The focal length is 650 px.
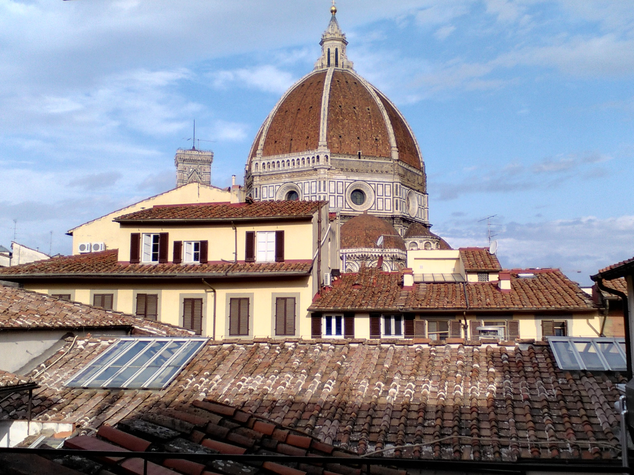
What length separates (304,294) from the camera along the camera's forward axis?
2258 cm

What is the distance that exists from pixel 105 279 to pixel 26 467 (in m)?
19.0

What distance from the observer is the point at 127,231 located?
24.4m

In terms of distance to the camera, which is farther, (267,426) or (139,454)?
(267,426)

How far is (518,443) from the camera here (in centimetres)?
869

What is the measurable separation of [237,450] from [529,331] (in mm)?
18017

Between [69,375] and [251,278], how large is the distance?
36.2 ft

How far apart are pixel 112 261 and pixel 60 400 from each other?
14.8 metres

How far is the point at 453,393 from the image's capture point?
34.4ft

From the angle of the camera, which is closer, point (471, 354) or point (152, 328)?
point (471, 354)

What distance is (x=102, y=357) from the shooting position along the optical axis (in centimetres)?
1221

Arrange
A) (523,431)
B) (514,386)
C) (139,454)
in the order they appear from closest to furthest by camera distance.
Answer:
(139,454)
(523,431)
(514,386)

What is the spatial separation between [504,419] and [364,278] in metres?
17.0

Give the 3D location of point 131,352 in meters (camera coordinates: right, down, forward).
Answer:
(-3.51, 2.17, 12.38)

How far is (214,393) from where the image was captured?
10.8 meters

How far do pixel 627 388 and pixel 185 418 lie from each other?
540cm

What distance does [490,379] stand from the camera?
10.9 m

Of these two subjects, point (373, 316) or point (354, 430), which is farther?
point (373, 316)

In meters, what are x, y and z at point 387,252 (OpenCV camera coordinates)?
(7.30, 1.57, 67.61)

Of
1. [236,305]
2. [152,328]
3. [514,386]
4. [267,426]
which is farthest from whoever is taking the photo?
[236,305]

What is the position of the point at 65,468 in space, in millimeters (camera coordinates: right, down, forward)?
(-1970, 1816, 5133)

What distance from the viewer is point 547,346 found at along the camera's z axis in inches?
496

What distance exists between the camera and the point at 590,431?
29.1 ft
